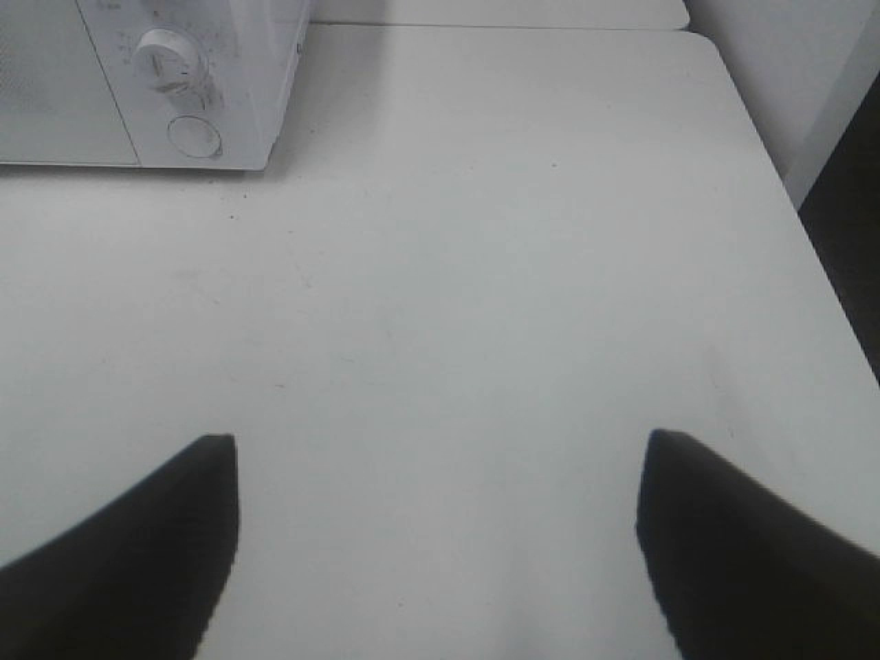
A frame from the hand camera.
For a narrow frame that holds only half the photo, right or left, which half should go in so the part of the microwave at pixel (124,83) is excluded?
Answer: Right
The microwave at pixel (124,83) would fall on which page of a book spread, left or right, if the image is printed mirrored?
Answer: Right
